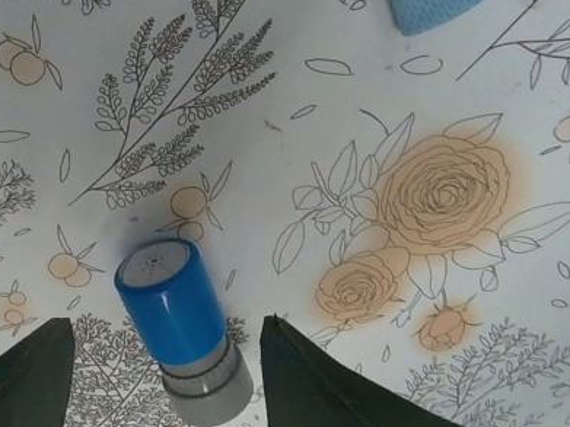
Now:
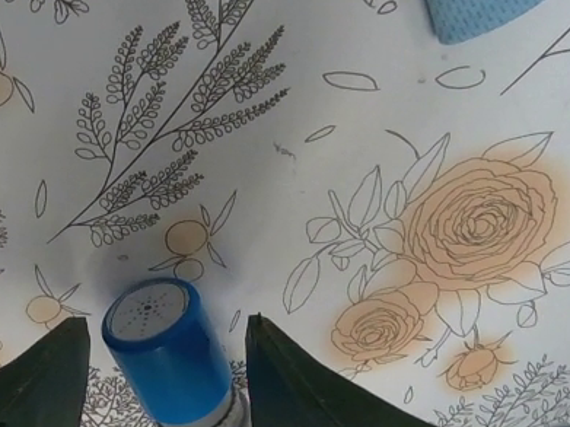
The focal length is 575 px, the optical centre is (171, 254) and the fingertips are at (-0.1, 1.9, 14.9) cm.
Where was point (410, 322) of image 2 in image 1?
[385, 284]
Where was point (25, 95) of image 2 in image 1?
[55, 75]
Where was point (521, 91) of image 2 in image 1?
[473, 77]
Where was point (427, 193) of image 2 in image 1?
[397, 165]
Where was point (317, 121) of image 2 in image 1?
[300, 101]
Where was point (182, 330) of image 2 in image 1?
[184, 281]
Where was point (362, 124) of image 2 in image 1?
[339, 104]
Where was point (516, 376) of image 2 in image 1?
[482, 338]
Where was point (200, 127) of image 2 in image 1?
[201, 105]
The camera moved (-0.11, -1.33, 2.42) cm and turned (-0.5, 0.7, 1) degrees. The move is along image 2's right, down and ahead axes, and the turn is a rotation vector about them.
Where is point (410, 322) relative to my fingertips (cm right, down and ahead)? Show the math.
Match in image 1: (385, 284)
Lens distortion: small
Corrected for the turn = (385, 284) rotated by (0.5, -0.7, -1) degrees = (377, 275)
Shift in y = 275 - 322 = -47 px
Pixels from centre = 275 - 254 = 21 px
Depth = (focal length * move down - pixels from centre * move ahead) / shift = (575 * (-1.33) - 21 * 2.42) / (-47) = (-764.75 - 50.82) / (-47) = -815.57 / (-47) = 17.4 cm
Right of the camera = (x - centre x) * depth / focal length = (410 - 171) * 17.4 / 575 = 7.2 cm
Down from the camera = (y - centre y) * depth / focal length = (322 - 254) * 17.4 / 575 = 2.1 cm
Offset = (right, down, depth) - fingertips = (7.2, 2.1, 17.4) - (-0.1, 1.9, 14.9) = (7.3, 0.2, 2.5) cm
If I closed now, would that point be between the fingertips? no
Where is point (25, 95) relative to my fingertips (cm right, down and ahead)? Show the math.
Match in image 1: (55, 75)
Lens distortion: small
Corrected for the turn = (55, 75) rotated by (0.5, -0.7, -1) degrees = (44, 71)
Shift in y = 71 - 95 = -24 px
Pixels from centre = 71 - 254 = -183 px
Depth = (focal length * move down - pixels from centre * move ahead) / shift = (575 * (-1.33) - (-183) * 2.42) / (-24) = (-764.75 - (-442.86)) / (-24) = -321.89 / (-24) = 13.4 cm
Right of the camera = (x - centre x) * depth / focal length = (25 - 171) * 13.4 / 575 = -3.4 cm
Down from the camera = (y - centre y) * depth / focal length = (95 - 254) * 13.4 / 575 = -3.7 cm
Offset = (right, down, depth) - fingertips = (-3.4, -3.7, 13.4) - (-0.1, 1.9, 14.9) = (-3.3, -5.6, -1.5) cm
If I closed now, would that point be between the fingertips? no
